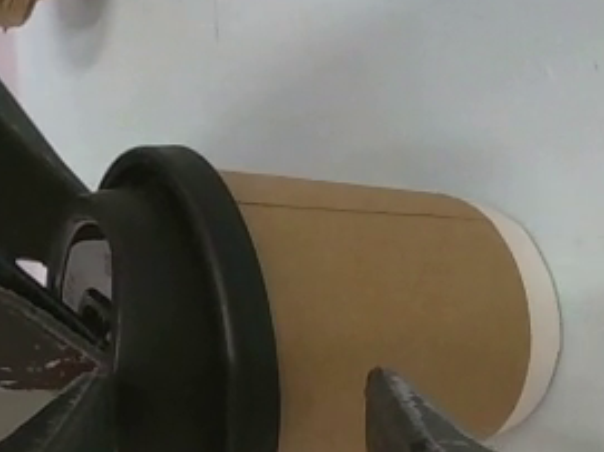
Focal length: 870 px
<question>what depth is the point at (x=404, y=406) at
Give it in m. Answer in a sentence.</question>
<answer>Looking through the camera, the point at (x=404, y=406) is about 0.127 m away.</answer>
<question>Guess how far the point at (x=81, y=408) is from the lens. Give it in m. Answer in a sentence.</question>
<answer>The image puts the point at (x=81, y=408) at a depth of 0.123 m.</answer>
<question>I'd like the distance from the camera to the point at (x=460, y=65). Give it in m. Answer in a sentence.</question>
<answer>The range from the camera to the point at (x=460, y=65) is 0.232 m.</answer>
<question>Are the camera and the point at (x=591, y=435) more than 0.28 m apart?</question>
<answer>no</answer>
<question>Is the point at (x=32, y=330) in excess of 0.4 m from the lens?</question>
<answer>no</answer>
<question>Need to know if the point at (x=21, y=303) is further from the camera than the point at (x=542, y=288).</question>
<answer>no</answer>
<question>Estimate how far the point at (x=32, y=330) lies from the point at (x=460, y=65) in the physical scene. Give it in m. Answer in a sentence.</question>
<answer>A string stretched from the point at (x=460, y=65) to the point at (x=32, y=330) would measure 0.128 m.</answer>
